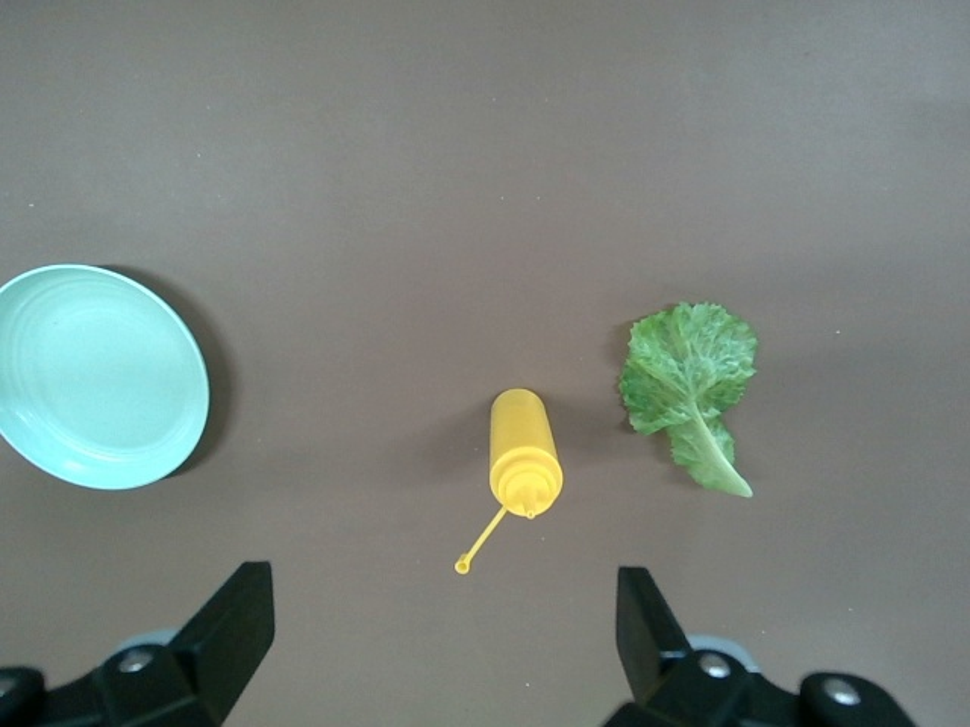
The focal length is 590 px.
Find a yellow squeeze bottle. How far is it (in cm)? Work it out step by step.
Location: (526, 473)
Edges: (490, 480), (556, 496)
Size in pixels = sqrt((556 - 490)^2 + (496 - 480)^2) = 68 px
Real size: about 4.4 cm
Distance = focal length * real size / size in pixels = 590 * 4.4 / 68 = 38.2 cm
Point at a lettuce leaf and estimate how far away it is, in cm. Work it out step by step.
Location: (688, 367)
Edges: (684, 466), (691, 304)
Size in pixels = sqrt((691 - 684)^2 + (466 - 304)^2) = 162 px
Real size: about 14.0 cm
Distance = focal length * real size / size in pixels = 590 * 14.0 / 162 = 51.0 cm
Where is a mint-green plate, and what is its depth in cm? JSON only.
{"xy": [102, 367], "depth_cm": 50.6}
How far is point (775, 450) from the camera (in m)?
0.525
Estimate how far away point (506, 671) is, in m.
0.594
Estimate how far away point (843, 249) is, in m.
0.474
